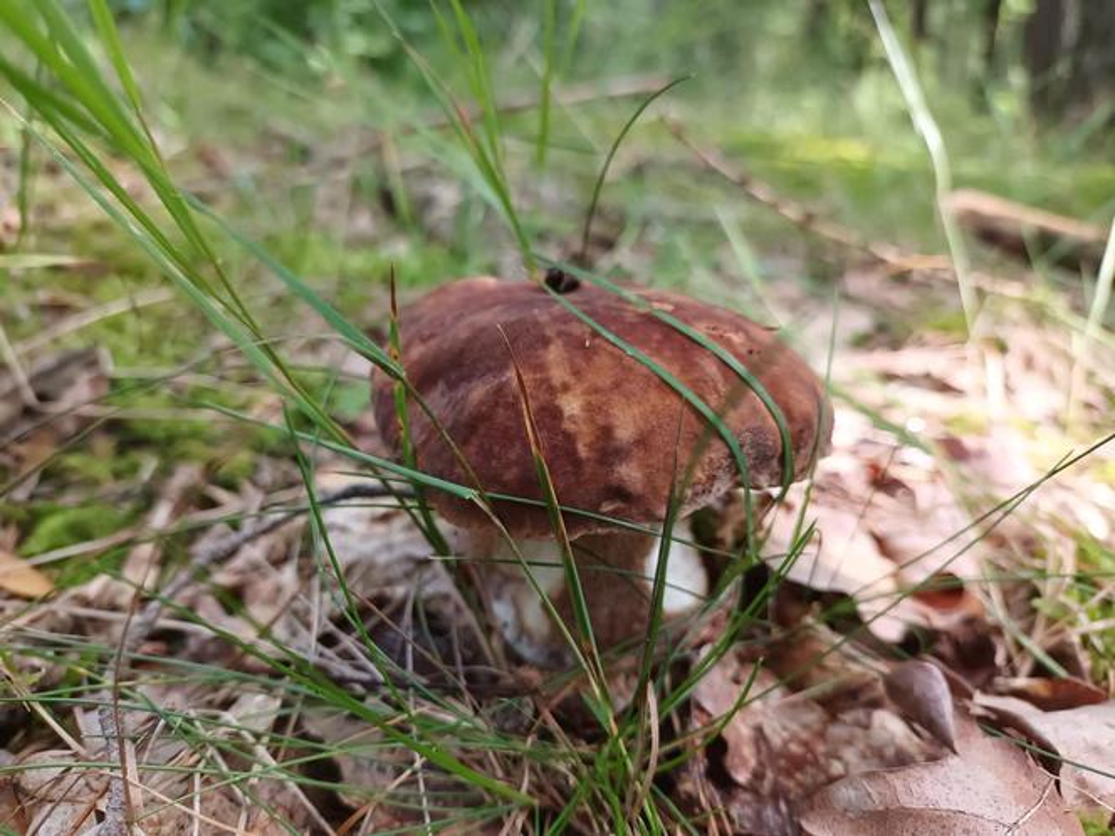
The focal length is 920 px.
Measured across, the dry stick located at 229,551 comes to 0.5 cm.
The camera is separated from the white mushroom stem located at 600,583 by 20.5 cm.
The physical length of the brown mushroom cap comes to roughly 8.7 cm.
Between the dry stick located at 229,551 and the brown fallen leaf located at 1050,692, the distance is 18.7 cm.
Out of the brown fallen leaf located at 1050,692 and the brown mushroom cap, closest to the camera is the brown mushroom cap.
